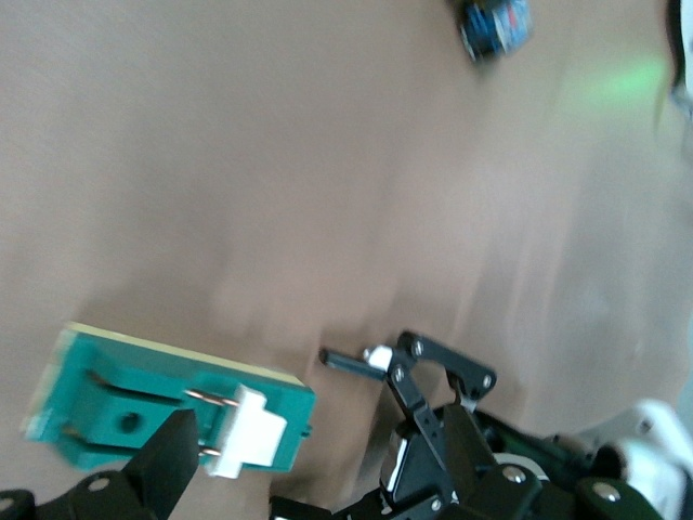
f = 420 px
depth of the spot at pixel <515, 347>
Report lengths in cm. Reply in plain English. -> In camera coordinates, the spot at pixel <515, 347> has a depth of 36.0 centimetres.
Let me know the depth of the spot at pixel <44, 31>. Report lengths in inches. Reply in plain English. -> The range from the camera to the spot at pixel <44, 31> is 6.8 inches.
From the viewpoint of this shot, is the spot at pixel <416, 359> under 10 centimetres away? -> no
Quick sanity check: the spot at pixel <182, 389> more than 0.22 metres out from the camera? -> no
